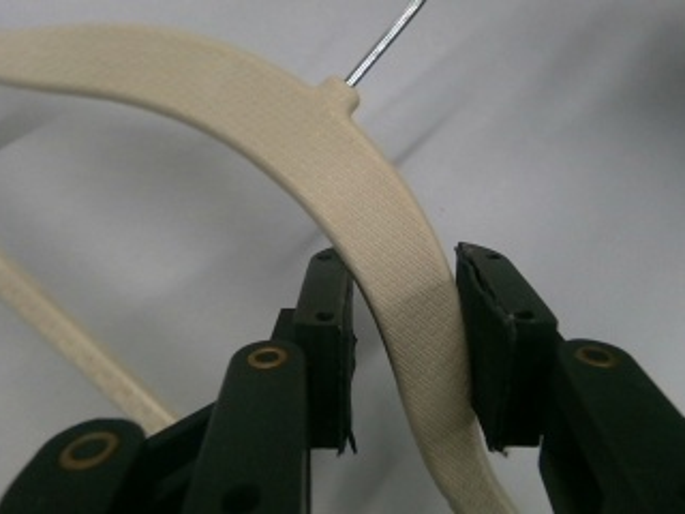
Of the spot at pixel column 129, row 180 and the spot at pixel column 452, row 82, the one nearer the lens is the spot at pixel column 129, row 180.
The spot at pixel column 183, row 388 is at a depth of 0.110 metres.
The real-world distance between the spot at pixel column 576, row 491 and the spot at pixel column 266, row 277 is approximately 0.084 metres.
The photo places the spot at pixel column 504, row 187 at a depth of 0.148 metres.
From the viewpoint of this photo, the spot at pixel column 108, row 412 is 0.090 metres away.
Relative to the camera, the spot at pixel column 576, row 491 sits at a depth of 0.066 metres.
